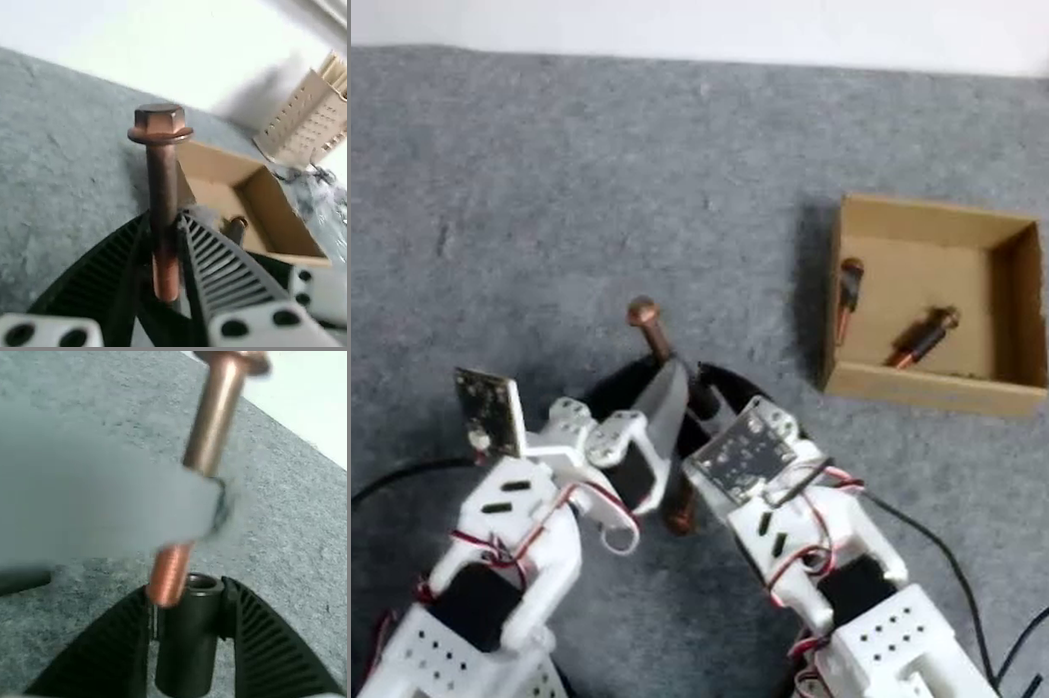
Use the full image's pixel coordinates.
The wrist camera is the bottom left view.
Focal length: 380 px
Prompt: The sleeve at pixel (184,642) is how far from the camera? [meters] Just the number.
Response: 0.115

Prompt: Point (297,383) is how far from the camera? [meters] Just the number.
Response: 0.423

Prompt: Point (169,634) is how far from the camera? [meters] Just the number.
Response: 0.116

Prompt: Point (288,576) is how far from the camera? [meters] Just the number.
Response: 0.268

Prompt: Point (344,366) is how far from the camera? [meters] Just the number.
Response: 0.382

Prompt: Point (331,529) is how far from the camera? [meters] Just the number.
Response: 0.326

